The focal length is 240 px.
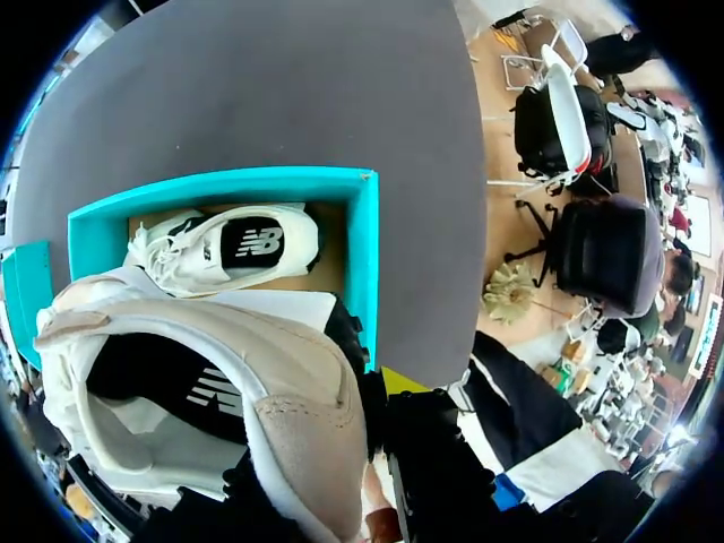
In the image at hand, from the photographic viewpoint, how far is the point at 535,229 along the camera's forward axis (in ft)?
4.161

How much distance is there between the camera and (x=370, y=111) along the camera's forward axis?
28.6 cm

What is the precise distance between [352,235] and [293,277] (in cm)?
10.4

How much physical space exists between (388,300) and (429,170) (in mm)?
205

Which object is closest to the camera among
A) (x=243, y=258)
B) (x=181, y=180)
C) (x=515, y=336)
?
(x=181, y=180)

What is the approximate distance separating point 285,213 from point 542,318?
6.491 feet

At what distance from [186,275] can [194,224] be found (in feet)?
0.187

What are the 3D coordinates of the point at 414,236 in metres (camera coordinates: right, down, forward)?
(0.080, -0.059, 0.338)

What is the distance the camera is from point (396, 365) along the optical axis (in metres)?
0.379

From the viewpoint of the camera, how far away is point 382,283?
34.3cm

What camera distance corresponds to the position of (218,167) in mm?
264

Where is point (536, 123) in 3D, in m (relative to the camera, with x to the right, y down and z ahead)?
(0.678, -0.588, 0.580)

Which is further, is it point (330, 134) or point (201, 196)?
point (330, 134)

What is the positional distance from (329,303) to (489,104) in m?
1.683

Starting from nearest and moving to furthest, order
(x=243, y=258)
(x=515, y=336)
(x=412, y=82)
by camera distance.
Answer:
(x=243, y=258), (x=412, y=82), (x=515, y=336)

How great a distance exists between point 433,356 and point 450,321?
6.9cm

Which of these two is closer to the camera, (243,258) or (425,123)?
(243,258)

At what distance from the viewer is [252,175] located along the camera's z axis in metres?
0.158

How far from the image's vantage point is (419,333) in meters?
0.373

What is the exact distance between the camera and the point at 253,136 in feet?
0.867

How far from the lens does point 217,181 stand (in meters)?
0.157

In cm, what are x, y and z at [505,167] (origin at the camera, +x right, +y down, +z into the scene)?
(88.8, -66.9, 115.4)

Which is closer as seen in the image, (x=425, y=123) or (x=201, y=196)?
(x=201, y=196)
